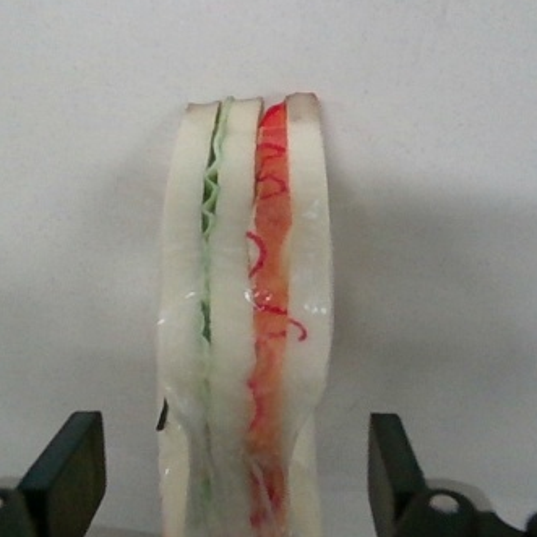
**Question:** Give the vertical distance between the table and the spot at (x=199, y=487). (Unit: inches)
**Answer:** Approximately 3.6 in

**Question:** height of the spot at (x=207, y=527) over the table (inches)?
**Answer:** Approximately 3.7 in

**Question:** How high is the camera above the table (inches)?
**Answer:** Approximately 8.9 in

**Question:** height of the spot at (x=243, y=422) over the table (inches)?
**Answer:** Approximately 3.5 in

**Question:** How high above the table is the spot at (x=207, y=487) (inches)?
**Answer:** Approximately 3.6 in

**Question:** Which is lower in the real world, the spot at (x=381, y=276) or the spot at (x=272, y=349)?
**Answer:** The spot at (x=381, y=276)

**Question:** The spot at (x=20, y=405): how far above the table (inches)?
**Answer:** Approximately 0.0 in

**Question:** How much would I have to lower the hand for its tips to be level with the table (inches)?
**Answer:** Approximately 3.2 in

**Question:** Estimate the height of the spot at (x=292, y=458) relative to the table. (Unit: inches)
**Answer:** Approximately 3.4 in

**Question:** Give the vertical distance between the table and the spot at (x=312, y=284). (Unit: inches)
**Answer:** Approximately 2.8 in

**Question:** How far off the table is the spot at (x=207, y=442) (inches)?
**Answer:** Approximately 3.5 in

